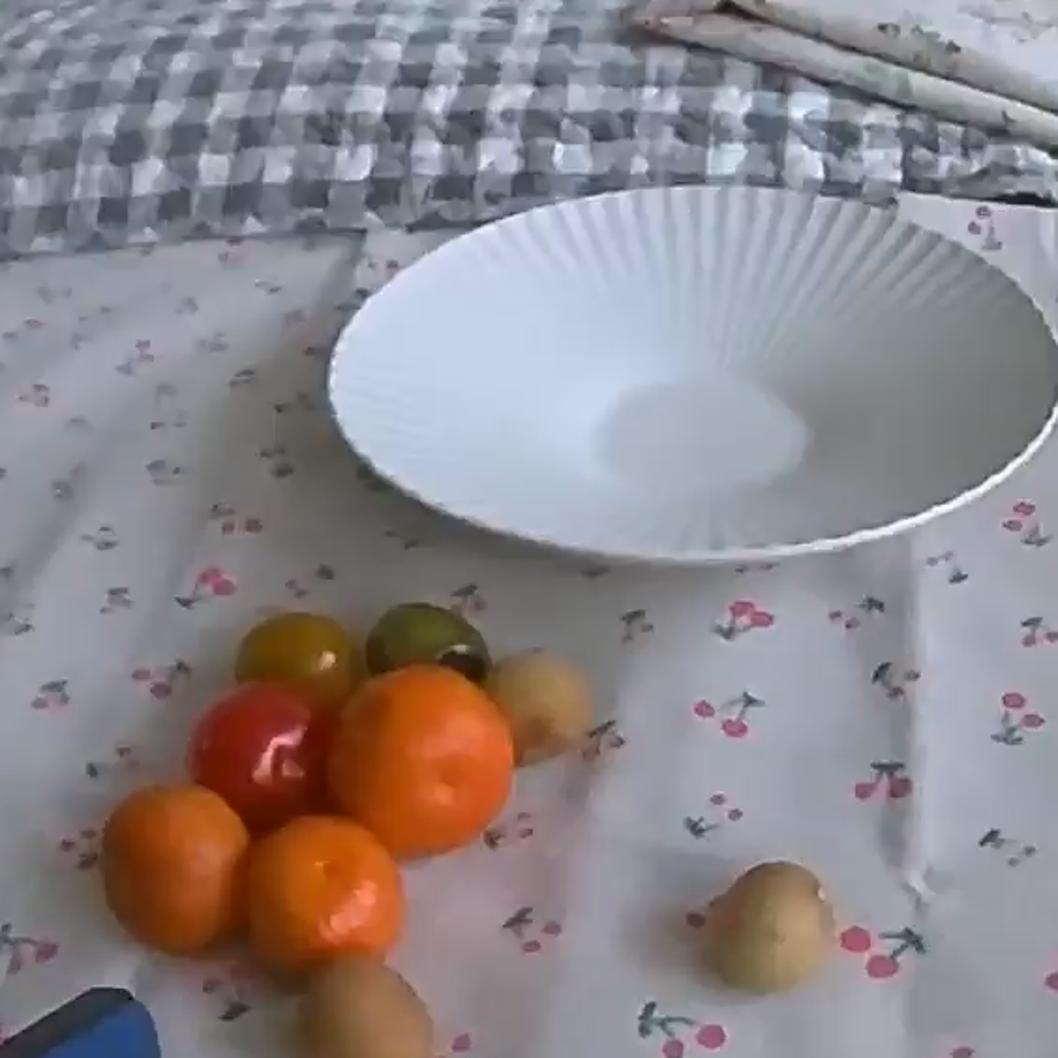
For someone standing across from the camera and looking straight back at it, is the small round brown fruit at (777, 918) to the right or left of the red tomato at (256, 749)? left
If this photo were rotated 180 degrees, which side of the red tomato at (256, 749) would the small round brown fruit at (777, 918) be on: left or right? left
